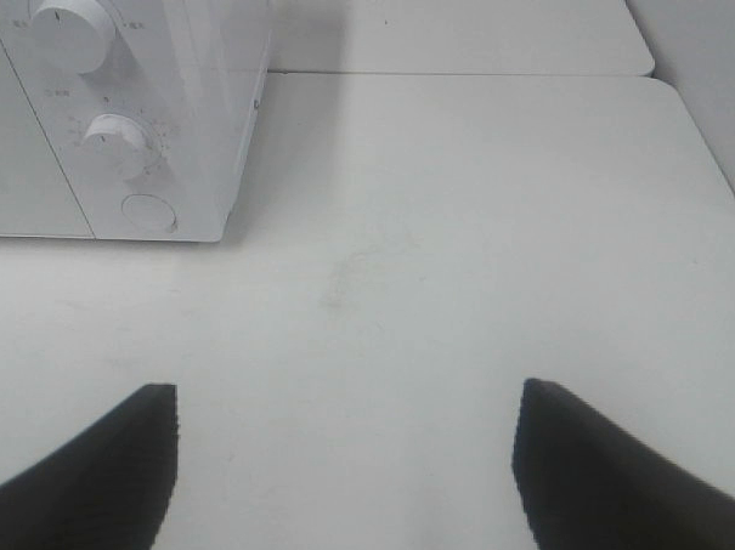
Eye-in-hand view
Project the fingertip-to-timer knob at (x=74, y=30) vector onto the approach axis: how long is it, in cm?
21.4

Where do I need to move, side to side and up and down, to be pointing at the timer knob at (x=74, y=30), in cm? Use signs: + is left and up.
(12.5, 7.4)

